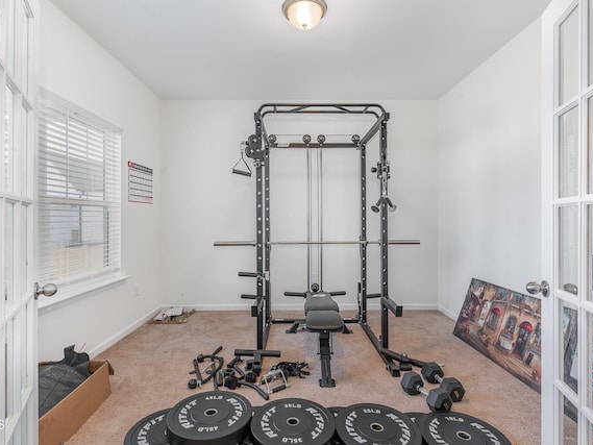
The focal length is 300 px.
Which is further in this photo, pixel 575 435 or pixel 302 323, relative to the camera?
pixel 302 323

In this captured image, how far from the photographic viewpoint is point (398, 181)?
12.0ft

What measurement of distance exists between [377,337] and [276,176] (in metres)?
2.12

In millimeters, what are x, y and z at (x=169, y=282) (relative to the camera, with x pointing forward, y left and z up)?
(3728, 1568, -748)

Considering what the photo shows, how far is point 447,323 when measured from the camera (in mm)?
3207

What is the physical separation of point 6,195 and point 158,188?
112 inches

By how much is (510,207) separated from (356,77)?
1.90 m

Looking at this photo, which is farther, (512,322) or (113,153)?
(113,153)

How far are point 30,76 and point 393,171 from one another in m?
3.35

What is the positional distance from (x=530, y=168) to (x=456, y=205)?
3.26ft

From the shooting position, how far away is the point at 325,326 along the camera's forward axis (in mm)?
2087

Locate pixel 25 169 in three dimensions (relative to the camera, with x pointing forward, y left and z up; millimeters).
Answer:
(1103, 979, 192)

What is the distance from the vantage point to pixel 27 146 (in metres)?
1.12

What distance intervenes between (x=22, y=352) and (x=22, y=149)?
0.72 m

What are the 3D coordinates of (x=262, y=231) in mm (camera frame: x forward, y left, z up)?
(2576, 293, -81)

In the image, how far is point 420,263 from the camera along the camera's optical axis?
3659mm

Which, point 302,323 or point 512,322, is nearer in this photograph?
point 512,322

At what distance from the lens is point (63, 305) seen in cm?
225

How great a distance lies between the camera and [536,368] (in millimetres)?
2056

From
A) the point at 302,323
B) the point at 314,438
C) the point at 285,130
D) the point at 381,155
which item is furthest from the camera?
the point at 285,130

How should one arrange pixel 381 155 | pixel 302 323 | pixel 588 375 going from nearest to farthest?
pixel 588 375 < pixel 381 155 < pixel 302 323

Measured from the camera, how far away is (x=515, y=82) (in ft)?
7.95

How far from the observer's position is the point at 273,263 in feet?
12.2
